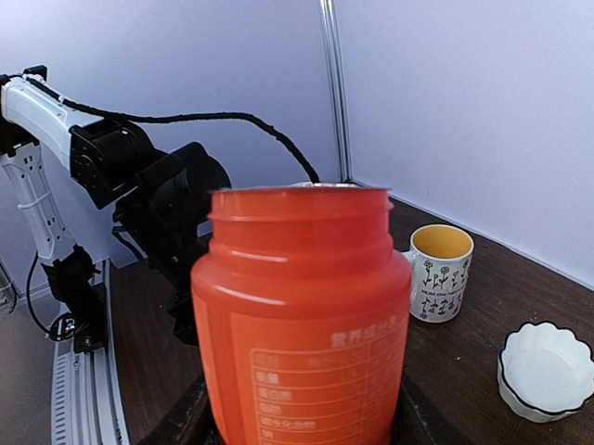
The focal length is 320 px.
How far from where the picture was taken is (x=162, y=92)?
0.64 m

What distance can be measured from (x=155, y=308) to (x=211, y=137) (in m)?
0.43

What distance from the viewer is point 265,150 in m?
0.83

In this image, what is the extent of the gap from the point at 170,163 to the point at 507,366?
16.71 inches

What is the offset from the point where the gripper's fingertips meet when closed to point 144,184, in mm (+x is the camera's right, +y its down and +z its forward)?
(-144, -87, 168)

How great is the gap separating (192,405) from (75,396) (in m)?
0.46

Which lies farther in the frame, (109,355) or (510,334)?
(109,355)

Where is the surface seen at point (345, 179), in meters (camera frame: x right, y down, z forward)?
(0.139, -0.129, 0.985)

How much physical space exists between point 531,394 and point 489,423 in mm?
66

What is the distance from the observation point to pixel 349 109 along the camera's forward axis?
2.875ft

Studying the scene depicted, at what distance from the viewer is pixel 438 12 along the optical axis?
0.51 m

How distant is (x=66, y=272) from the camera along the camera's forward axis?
41.5cm

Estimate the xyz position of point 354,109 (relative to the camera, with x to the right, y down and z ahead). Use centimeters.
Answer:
(15.0, -31.7, 85.8)

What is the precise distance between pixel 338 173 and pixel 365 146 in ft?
0.48

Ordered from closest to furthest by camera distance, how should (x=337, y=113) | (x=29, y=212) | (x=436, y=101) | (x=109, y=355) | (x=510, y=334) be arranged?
(x=510, y=334) → (x=29, y=212) → (x=109, y=355) → (x=436, y=101) → (x=337, y=113)

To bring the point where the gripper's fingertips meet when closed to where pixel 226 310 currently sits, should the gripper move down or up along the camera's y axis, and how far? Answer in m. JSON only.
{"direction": "up", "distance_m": 0.038}

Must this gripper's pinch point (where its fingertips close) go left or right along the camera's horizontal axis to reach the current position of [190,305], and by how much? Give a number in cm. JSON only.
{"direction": "left", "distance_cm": 11.4}

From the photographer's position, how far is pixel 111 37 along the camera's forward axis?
20.71 inches

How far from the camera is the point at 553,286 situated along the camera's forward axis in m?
0.41

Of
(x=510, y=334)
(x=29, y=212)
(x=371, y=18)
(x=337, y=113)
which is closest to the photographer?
(x=510, y=334)

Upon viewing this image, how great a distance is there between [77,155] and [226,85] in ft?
1.76

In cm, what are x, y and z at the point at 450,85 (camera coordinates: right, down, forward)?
(31.2, -28.2, 56.8)

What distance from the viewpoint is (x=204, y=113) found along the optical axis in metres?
0.70

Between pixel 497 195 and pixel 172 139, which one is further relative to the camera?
pixel 172 139

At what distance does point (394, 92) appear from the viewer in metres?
0.70

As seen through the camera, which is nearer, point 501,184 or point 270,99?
point 501,184

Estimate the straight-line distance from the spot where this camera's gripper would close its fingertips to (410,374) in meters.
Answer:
0.32
